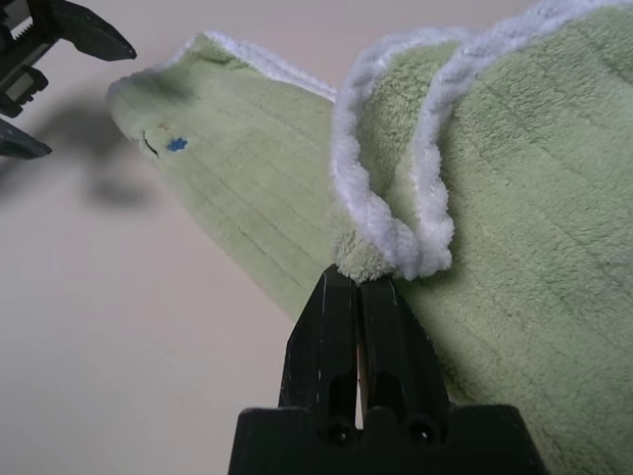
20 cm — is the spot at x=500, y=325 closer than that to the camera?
Yes

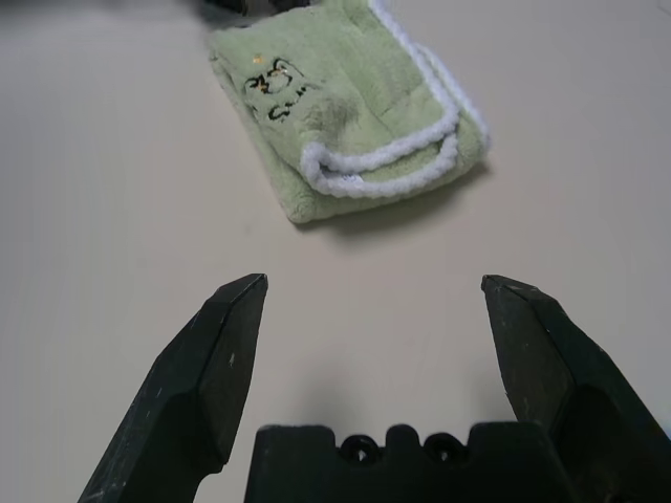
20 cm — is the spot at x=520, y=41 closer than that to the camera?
No

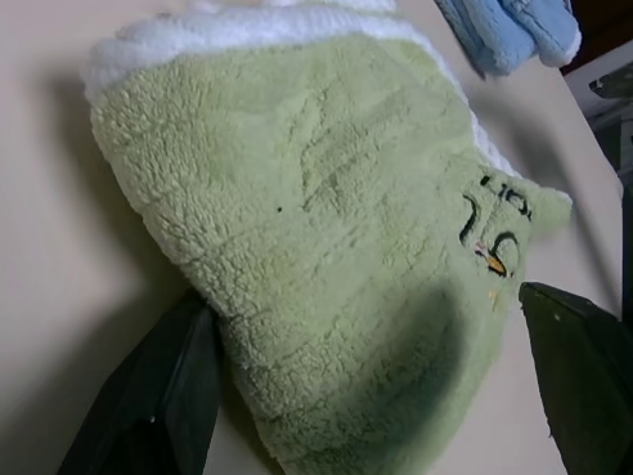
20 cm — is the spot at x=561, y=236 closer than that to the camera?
No

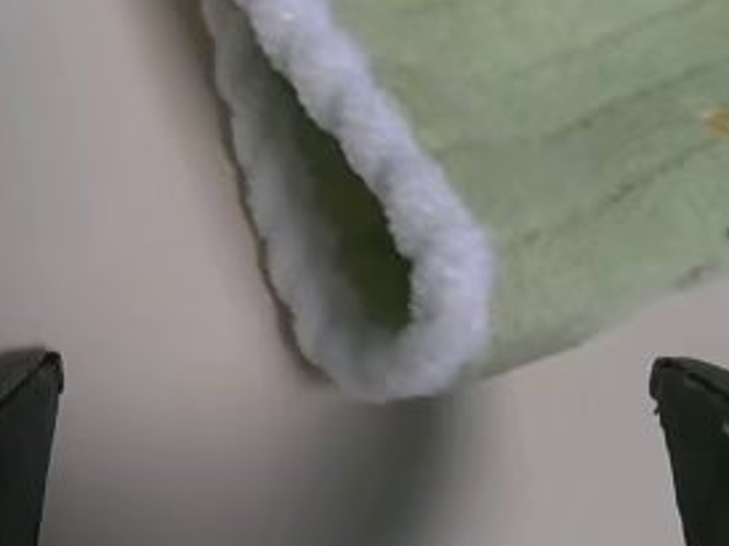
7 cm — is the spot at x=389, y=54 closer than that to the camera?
No

